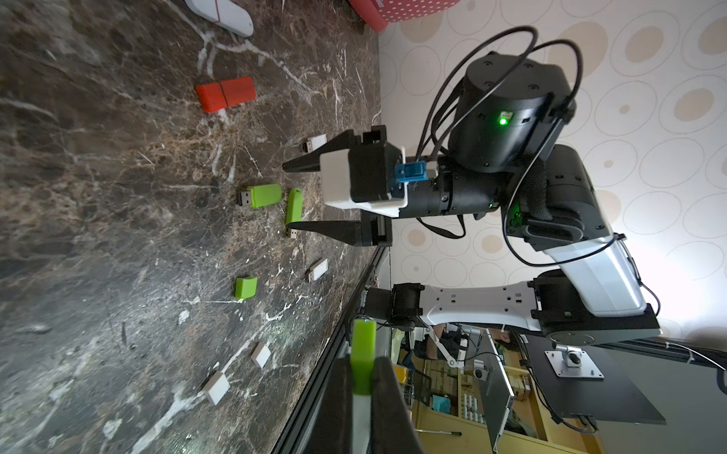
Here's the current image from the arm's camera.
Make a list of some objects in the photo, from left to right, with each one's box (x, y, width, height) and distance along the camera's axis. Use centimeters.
- white usb cap: [202, 371, 28, 34]; 20.9 cm
- green usb cap: [235, 277, 22, 22]; 23.1 cm
- green usb cap: [237, 184, 45, 24]; 23.8 cm
- white usb cap: [251, 342, 20, 26]; 25.9 cm
- green usb cap: [350, 319, 27, 76]; 8.7 cm

